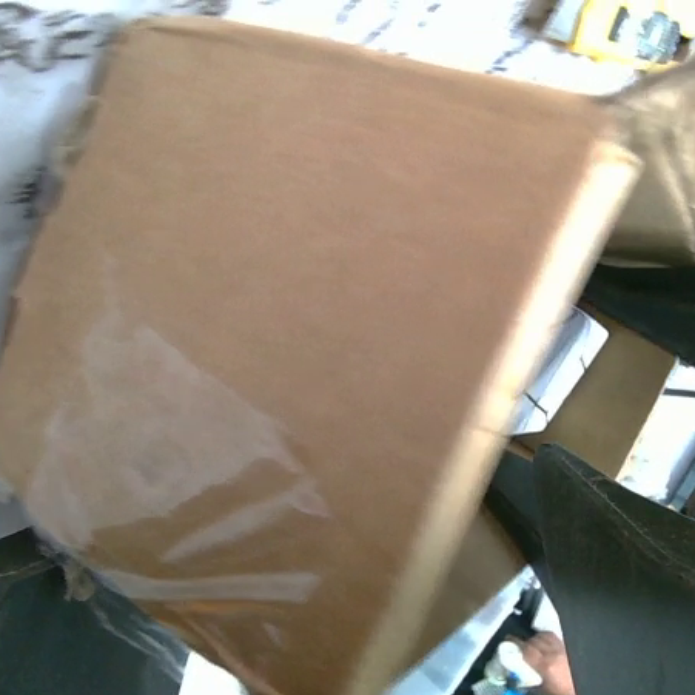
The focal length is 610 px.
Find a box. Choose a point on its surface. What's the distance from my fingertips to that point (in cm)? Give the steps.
Where the fingertips would meet: at (377, 453), depth ≈ 14.9 cm
Box: at (315, 253), depth ≈ 7.2 cm
Ahead = object depth − fingertip depth = 7.2 − 14.9 = -7.7 cm
Right of the fingertips ≈ -0.4 cm
Down from the fingertips ≈ -3.4 cm
Total distance = √(ahead² + right² + down²) = √((-7.7)² + (-0.4)² + (-3.4)²) = 8.4 cm
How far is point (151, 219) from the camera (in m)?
0.079
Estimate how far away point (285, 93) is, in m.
0.074
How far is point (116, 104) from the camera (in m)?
0.082
